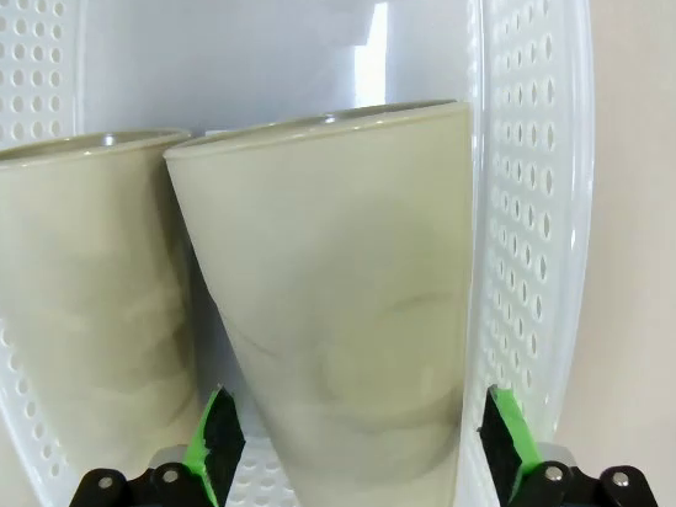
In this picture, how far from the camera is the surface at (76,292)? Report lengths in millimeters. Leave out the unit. 116
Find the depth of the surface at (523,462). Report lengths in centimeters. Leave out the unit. 9
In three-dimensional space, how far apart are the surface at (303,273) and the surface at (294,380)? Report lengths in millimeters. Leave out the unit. 31
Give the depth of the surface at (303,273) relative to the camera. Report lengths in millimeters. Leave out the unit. 93
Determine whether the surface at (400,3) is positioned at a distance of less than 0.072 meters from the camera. No.
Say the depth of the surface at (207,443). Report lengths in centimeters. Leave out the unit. 10
